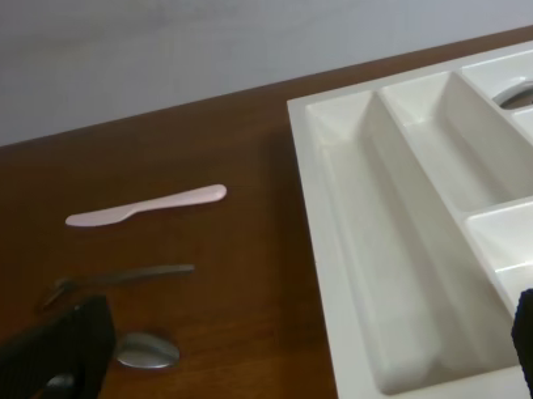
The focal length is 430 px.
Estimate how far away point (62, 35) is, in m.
0.550
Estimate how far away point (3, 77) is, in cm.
57.0
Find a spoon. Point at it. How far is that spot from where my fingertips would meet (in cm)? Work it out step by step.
Where the fingertips would meet: at (312, 314), depth ≈ 9.5 cm
Spoon: at (146, 352), depth ≈ 28.0 cm
Forward = object depth − fingertip depth = 28.0 − 9.5 = 18.5 cm
Right of the fingertips ≈ -11.2 cm
Down from the fingertips ≈ 9.1 cm
Straight-line distance = √(forward² + right² + down²) = √(18.5² + (-11.2)² + 9.1²) = 23.5 cm
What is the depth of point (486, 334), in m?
0.252
